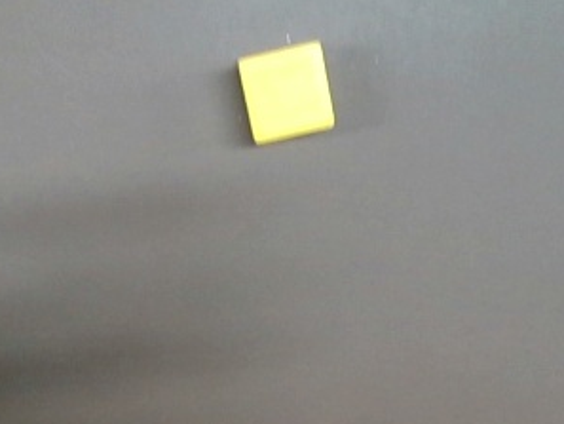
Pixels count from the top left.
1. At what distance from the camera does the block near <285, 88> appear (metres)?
approx. 0.444 m
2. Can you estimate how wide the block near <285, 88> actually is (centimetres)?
approx. 5.1 cm
